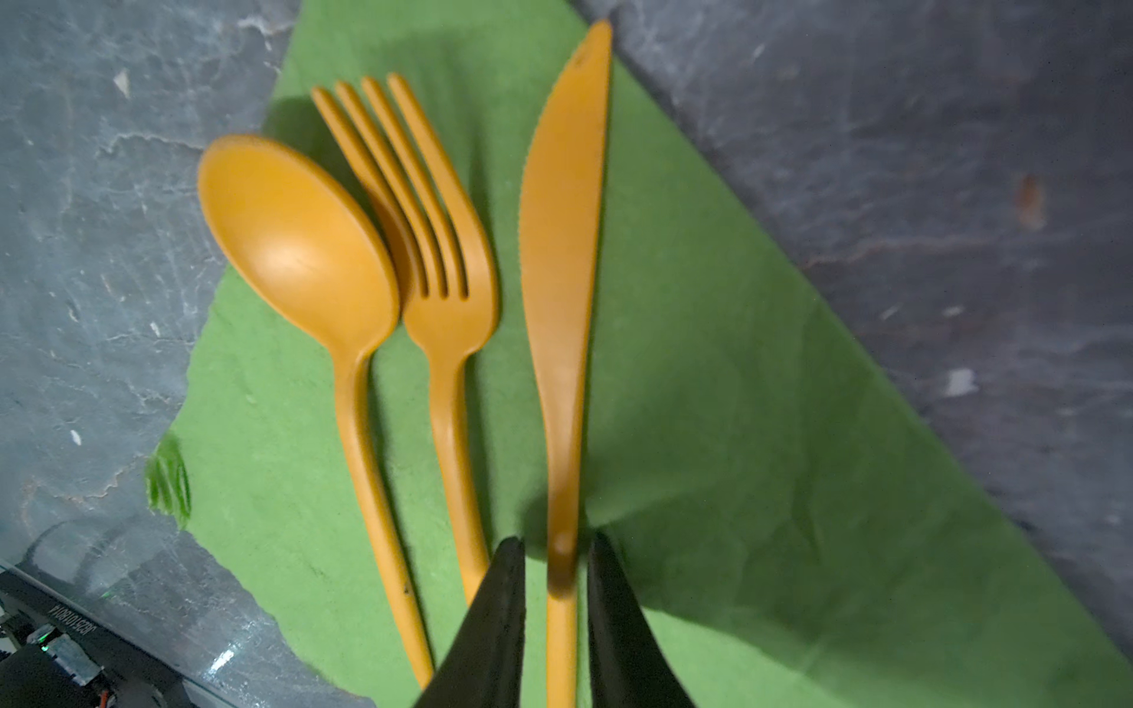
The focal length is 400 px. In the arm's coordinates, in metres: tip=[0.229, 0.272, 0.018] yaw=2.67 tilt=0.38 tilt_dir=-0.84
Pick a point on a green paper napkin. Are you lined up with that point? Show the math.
Green paper napkin: at (835, 579)
Going straight down, the gripper lands at: (551, 566)
Gap right in the picture: about 0.055 m
Gap up in the picture: about 0.015 m, after correcting for the viewing angle (in raw pixels, the point is below the landing spot)
Picture right, in the arm's axes = (cos(yaw), sin(yaw)) = (cos(2.67), sin(2.67)) = (-0.891, 0.454)
Picture up, in the arm's axes = (-sin(yaw), cos(yaw)) = (-0.454, -0.891)
Move = gap right * picture right + gap up * picture up = 0.055 * (-0.891, 0.454) + 0.015 * (-0.454, -0.891) = (-0.056, 0.012) m
Target = tip + move = (0.229, 0.272) + (-0.056, 0.012) = (0.173, 0.284) m
Distance to move = sqrt((-0.056)^2 + 0.012^2) = 0.057 m
Lined up (within 0.02 m)? 0.057 >= 0.02, so no
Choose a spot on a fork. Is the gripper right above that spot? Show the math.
Fork: at (438, 249)
Going straight down, the gripper lands at: (551, 566)
Gap right in the picture: about -0.023 m
Gap up in the picture: about 0.069 m
Picture right, in the arm's axes = (cos(yaw), sin(yaw)) = (cos(2.67), sin(2.67)) = (-0.891, 0.454)
Picture up, in the arm's axes = (-sin(yaw), cos(yaw)) = (-0.454, -0.891)
Move = gap right * picture right + gap up * picture up = -0.023 * (-0.891, 0.454) + 0.069 * (-0.454, -0.891) = (-0.011, -0.072) m
Target = tip + move = (0.229, 0.272) + (-0.011, -0.072) = (0.218, 0.200) m
Distance to move = sqrt((-0.011)^2 + (-0.072)^2) = 0.073 m
Lined up (within 0.02 m)? 0.073 >= 0.02, so no
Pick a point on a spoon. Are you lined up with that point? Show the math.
Spoon: at (297, 237)
Going straight down, the gripper lands at: (551, 566)
Gap right in the picture: about -0.048 m
Gap up in the picture: about 0.071 m
Picture right, in the arm's axes = (cos(yaw), sin(yaw)) = (cos(2.67), sin(2.67)) = (-0.891, 0.454)
Picture up, in the arm's axes = (-sin(yaw), cos(yaw)) = (-0.454, -0.891)
Move = gap right * picture right + gap up * picture up = -0.048 * (-0.891, 0.454) + 0.071 * (-0.454, -0.891) = (0.011, -0.085) m
Target = tip + move = (0.229, 0.272) + (0.011, -0.085) = (0.240, 0.187) m
Distance to move = sqrt(0.011^2 + (-0.085)^2) = 0.086 m
Lined up (within 0.02 m)? 0.086 >= 0.02, so no
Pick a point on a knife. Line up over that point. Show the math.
Knife: at (560, 193)
Going straight down, the gripper lands at: (551, 566)
Gap right in the picture: about 0.003 m
Gap up in the picture: about 0.079 m
Picture right, in the arm's axes = (cos(yaw), sin(yaw)) = (cos(2.67), sin(2.67)) = (-0.891, 0.454)
Picture up, in the arm's axes = (-sin(yaw), cos(yaw)) = (-0.454, -0.891)
Move = gap right * picture right + gap up * picture up = 0.003 * (-0.891, 0.454) + 0.079 * (-0.454, -0.891) = (-0.039, -0.069) m
Target = tip + move = (0.229, 0.272) + (-0.039, -0.069) = (0.190, 0.203) m
Distance to move = sqrt((-0.039)^2 + (-0.069)^2) = 0.079 m
Lined up already (within 0.02 m)? 0.079 >= 0.02, so no
